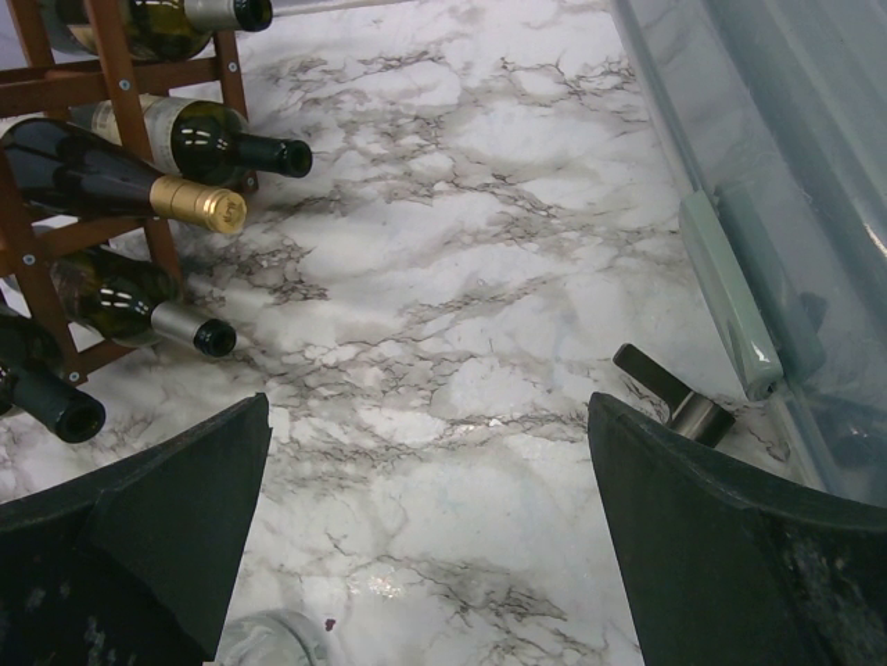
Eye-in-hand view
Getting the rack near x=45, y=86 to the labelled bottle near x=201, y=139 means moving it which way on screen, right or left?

right

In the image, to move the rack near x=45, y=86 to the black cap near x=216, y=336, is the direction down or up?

down

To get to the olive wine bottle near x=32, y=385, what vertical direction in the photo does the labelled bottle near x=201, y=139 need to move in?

down

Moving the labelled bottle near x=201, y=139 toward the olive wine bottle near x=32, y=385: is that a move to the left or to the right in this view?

left

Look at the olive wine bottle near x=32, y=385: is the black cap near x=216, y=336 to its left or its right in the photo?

right

